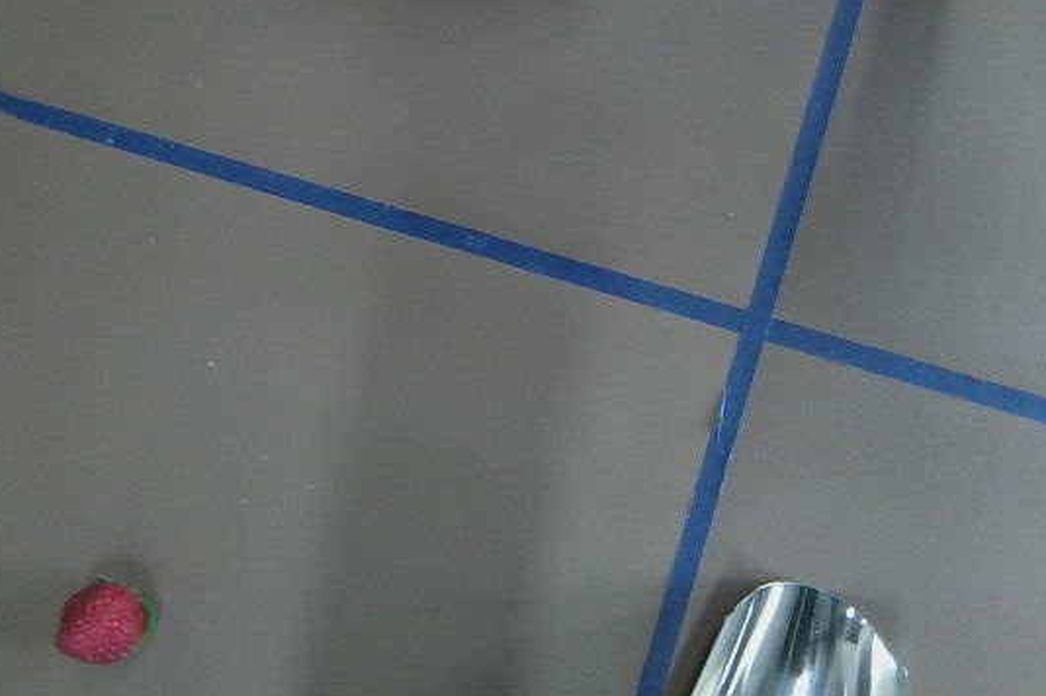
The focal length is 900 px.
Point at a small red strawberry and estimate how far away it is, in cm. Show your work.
Pixel: (108, 620)
Edge pixels: (76, 595), (132, 651)
Size in pixels = √((132 − 76)² + (651 − 595)²) = 79 px
Actual size ≈ 3.2 cm
Depth = focal length × actual size / size in pixels = 900 × 3.2 / 79 = 36.5 cm
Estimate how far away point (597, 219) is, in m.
0.38
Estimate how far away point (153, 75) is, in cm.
39.5
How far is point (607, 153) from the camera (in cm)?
37.7
